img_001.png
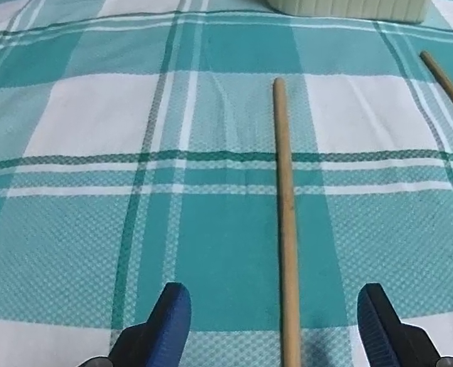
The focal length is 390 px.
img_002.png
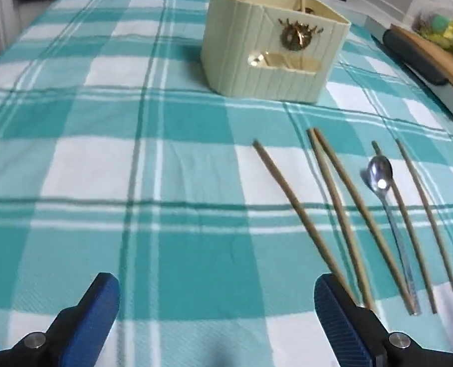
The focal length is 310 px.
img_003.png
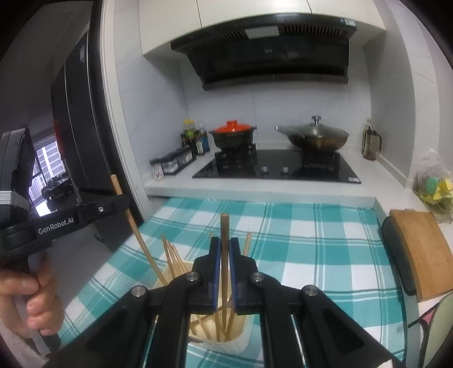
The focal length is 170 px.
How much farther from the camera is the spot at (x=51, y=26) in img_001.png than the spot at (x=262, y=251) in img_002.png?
0.084 m.
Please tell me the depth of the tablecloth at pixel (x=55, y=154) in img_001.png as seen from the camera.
~0.212 m.
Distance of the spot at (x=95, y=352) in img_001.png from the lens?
~0.142 m.
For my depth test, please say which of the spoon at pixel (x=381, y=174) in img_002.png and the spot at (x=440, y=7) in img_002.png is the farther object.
The spot at (x=440, y=7) in img_002.png.
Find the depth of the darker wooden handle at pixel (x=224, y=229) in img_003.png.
~0.129 m.
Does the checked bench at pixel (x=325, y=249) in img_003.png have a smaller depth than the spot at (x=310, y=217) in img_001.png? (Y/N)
N.
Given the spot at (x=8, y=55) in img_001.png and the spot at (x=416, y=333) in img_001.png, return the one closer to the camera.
The spot at (x=416, y=333) in img_001.png.
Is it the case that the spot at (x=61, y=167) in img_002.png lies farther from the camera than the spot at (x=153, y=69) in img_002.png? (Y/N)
N.
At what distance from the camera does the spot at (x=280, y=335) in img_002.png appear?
~0.186 m.
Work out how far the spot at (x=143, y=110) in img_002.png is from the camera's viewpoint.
~0.320 m.
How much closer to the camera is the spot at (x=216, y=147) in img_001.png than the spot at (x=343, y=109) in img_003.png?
0.555 m.
